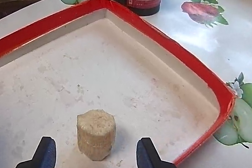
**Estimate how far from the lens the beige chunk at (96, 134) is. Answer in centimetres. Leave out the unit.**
14.6

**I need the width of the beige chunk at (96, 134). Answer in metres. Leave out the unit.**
0.027

